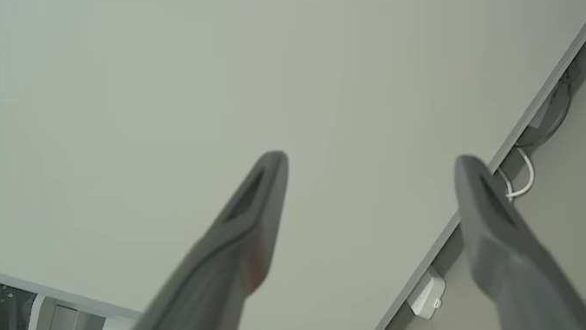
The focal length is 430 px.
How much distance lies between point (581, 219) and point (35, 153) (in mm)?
863

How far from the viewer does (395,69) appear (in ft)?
2.13

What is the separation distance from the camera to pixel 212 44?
65.0 cm

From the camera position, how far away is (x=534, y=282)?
2.61 inches

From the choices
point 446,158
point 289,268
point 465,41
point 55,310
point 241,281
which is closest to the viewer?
point 241,281

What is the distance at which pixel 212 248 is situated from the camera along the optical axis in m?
0.08

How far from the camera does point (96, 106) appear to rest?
27.85 inches

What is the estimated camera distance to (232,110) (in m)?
0.70

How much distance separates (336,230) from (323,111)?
0.24 meters

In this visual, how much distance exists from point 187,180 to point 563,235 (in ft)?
2.05

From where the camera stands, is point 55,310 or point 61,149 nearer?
point 61,149

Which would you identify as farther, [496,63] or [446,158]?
[446,158]

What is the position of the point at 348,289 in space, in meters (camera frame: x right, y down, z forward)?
(0.115, 0.257, 0.880)

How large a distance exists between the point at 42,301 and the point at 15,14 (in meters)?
0.59

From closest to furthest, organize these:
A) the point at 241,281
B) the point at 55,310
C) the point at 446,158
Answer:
the point at 241,281 < the point at 446,158 < the point at 55,310

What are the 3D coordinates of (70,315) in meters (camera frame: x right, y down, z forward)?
(-0.501, 0.343, 1.081)

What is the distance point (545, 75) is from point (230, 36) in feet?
1.68

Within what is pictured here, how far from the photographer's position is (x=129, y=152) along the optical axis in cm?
74.3

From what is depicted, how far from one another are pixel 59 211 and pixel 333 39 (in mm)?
553

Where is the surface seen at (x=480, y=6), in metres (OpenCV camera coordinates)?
(0.281, -0.241, 0.593)

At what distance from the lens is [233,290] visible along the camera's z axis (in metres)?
0.08

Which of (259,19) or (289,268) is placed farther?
(289,268)

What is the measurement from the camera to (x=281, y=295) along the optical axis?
2.923ft
